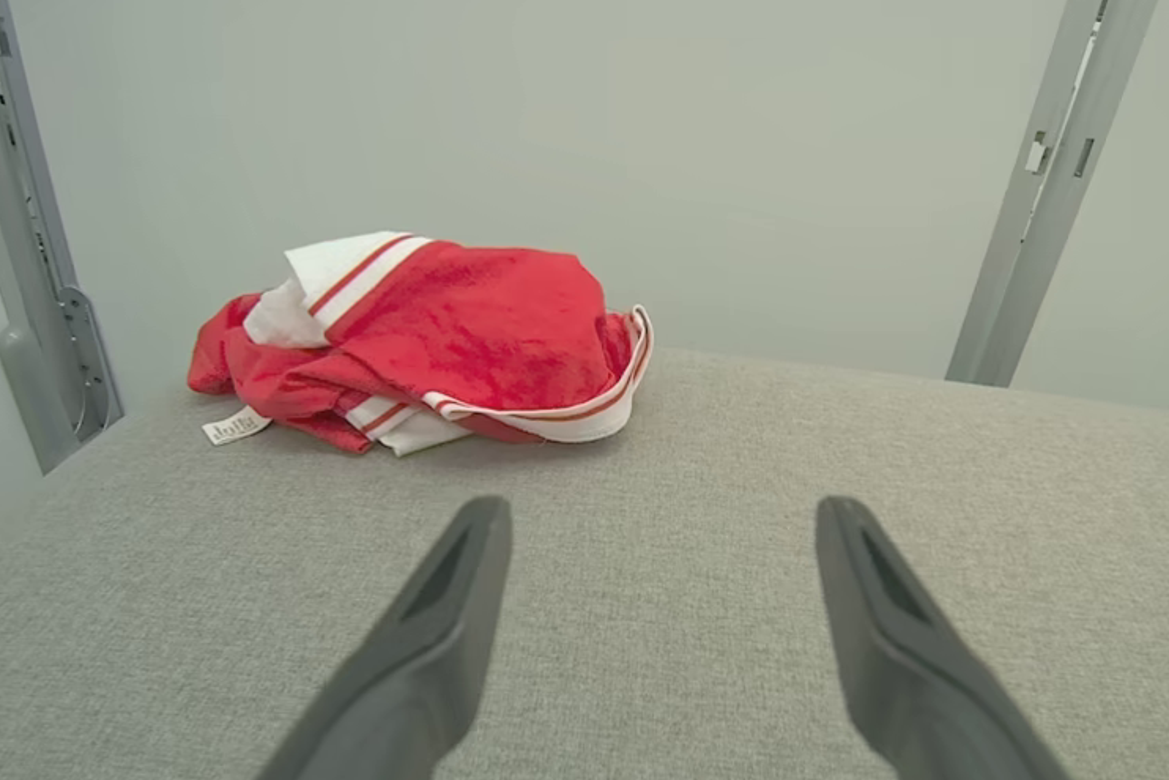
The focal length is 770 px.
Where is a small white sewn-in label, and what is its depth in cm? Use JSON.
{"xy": [226, 430], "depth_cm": 38.6}
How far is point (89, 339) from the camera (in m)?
0.823
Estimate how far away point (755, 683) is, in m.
0.269
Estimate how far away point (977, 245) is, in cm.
76.1
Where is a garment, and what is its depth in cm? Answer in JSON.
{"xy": [421, 344], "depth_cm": 36.4}
